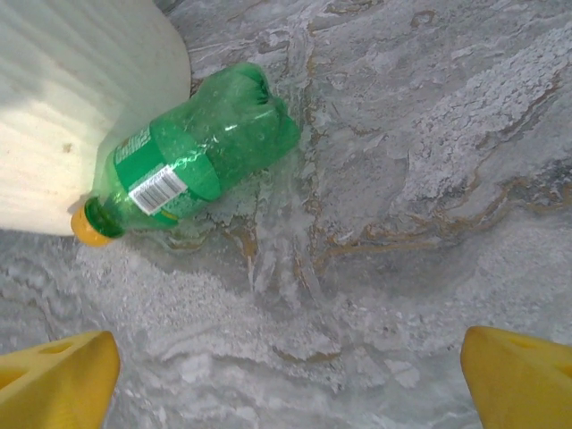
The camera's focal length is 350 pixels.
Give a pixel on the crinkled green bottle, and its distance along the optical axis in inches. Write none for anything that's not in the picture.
(192, 156), 7.5 inches
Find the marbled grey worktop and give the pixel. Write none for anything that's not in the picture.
(429, 179)
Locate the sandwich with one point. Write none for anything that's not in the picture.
none
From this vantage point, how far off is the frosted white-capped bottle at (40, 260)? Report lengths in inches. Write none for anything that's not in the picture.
none
